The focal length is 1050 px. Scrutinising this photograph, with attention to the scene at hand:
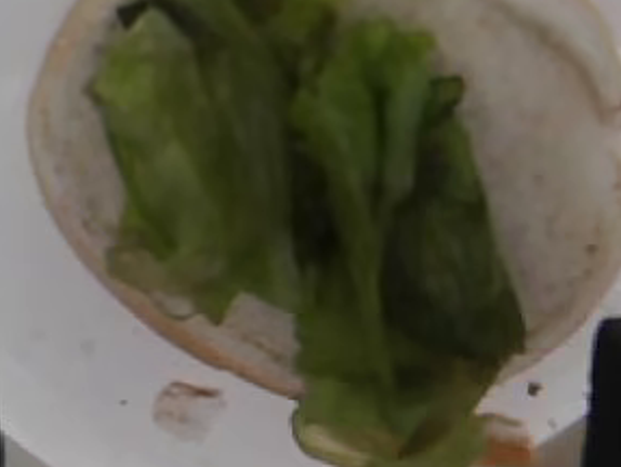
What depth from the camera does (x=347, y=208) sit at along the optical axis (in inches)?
5.72

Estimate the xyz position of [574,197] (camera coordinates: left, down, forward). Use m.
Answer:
(-0.039, -0.005, 0.157)

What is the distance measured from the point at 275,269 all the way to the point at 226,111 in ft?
0.078

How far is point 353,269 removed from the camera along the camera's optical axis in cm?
15.0

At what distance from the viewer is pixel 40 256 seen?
19.2 centimetres

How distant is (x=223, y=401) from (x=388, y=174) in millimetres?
77

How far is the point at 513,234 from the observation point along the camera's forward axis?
16.2 centimetres

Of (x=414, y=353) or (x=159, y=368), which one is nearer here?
(x=414, y=353)

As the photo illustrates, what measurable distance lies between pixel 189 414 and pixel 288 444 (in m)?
0.020

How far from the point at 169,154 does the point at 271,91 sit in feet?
0.055

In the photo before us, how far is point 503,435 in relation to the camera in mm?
200

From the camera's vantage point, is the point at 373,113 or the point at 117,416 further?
the point at 117,416

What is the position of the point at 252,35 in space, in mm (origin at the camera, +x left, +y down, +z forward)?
(8, -27, 145)

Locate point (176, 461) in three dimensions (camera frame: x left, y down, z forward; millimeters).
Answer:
(26, 45, 215)

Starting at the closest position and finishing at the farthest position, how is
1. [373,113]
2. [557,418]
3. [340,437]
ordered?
1. [373,113]
2. [340,437]
3. [557,418]

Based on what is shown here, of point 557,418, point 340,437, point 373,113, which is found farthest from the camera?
point 557,418

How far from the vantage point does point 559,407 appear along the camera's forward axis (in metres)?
0.197

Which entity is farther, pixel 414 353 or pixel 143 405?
pixel 143 405

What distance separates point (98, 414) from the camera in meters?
0.211

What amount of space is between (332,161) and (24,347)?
0.293ft

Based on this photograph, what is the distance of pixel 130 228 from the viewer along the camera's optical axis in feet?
0.536

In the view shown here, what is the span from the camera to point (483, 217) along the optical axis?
0.154 metres
